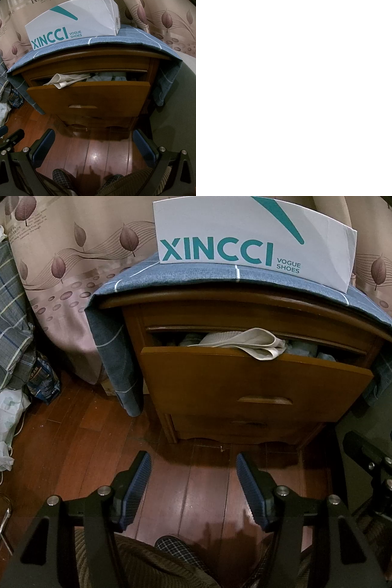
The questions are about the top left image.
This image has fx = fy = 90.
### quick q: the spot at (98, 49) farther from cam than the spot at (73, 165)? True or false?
False.

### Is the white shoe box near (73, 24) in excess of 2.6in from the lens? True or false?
True.

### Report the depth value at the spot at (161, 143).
Roughly 9.9in.

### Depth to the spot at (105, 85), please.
Roughly 7.8in.

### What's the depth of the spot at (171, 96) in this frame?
Roughly 8.7in.

